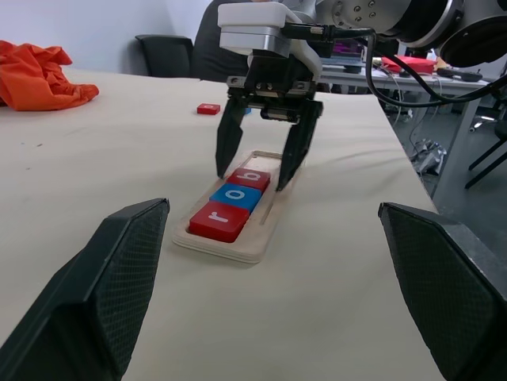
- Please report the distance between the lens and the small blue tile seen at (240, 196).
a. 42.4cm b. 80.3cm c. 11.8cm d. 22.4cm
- d. 22.4cm
